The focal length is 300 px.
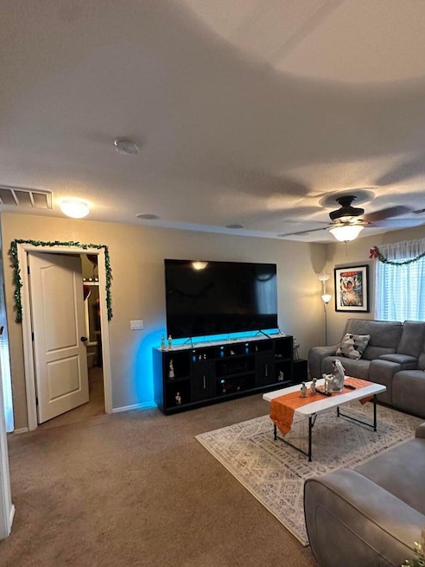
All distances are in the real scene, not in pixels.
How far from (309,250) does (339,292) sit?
0.97m

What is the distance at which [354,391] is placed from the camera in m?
2.89

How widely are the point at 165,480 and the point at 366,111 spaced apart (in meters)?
2.89

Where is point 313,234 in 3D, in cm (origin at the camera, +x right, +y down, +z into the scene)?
(168, -78, 487)

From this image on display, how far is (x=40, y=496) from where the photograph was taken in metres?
2.25

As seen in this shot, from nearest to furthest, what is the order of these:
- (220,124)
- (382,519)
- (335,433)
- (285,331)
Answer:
(382,519), (220,124), (335,433), (285,331)

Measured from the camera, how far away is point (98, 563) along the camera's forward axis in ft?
5.28

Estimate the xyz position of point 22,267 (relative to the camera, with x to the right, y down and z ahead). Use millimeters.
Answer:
(-2118, -150, 3517)

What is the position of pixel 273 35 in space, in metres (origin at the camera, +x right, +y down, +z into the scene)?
(0.22, -0.86, 1.11)

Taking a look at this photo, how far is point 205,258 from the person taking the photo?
15.0 ft

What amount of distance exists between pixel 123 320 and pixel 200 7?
347 centimetres

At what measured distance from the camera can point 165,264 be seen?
408 centimetres

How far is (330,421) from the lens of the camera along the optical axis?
3.20 m

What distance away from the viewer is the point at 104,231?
3.96 m

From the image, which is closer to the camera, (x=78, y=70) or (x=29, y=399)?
(x=78, y=70)

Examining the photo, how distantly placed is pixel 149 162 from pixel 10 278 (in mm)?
2330

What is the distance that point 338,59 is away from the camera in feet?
4.04

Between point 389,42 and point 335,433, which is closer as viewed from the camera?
point 389,42

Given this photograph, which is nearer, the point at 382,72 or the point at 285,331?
the point at 382,72

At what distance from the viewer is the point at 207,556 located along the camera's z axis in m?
1.59

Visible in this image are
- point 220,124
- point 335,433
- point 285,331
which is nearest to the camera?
point 220,124

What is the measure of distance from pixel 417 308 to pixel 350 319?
1075mm

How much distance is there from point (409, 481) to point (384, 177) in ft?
7.21
